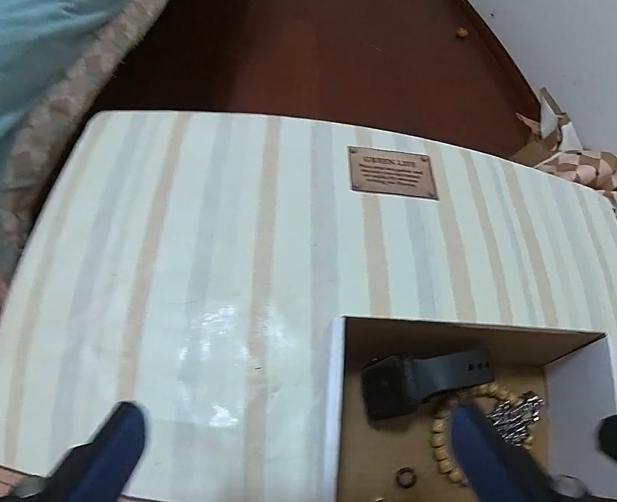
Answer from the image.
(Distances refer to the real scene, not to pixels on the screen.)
distance between the point at <575, 348> and the point at <586, 351>	0.009m
the point at <422, 390> range from camera	0.183m
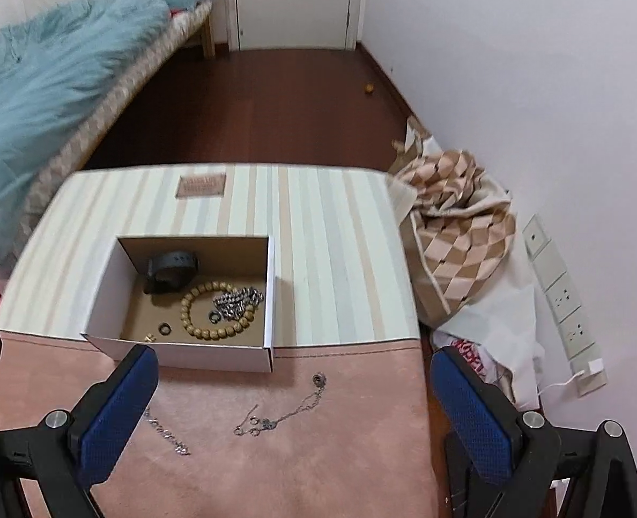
distance between the point at <290, 434> and the point at <342, 7>	2.469m
the point at <541, 328> range from camera	0.662m
